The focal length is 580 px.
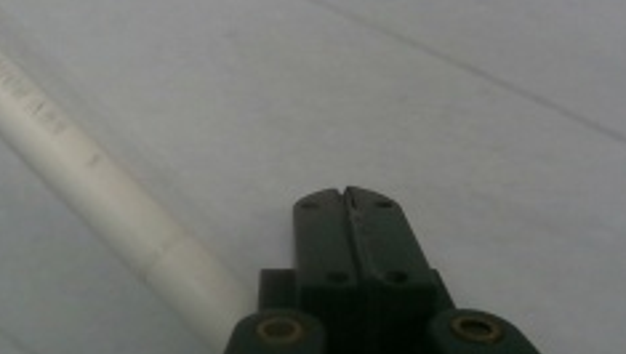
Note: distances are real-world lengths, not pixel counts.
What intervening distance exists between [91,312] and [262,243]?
39 mm

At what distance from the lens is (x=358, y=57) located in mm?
122

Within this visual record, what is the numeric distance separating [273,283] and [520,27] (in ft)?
0.245

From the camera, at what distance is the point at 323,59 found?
0.123 metres

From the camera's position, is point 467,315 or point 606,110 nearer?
point 467,315

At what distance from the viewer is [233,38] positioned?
0.414ft

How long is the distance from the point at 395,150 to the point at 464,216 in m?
0.019

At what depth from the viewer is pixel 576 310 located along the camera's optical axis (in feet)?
0.358

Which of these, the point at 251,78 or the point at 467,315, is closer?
the point at 467,315

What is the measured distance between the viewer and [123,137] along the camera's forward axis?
0.125m

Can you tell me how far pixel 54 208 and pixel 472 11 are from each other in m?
0.098

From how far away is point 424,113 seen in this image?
11.9cm

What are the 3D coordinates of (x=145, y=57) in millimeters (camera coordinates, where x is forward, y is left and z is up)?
(128, 37, 26)

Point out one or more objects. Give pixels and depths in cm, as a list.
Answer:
- white pen [19,113]: 12.9 cm

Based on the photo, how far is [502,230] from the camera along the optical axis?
11.3 cm

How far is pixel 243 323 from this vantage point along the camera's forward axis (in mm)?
71

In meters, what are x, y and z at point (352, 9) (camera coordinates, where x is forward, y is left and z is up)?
(0.124, -0.008, 0.035)

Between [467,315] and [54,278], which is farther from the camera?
[54,278]
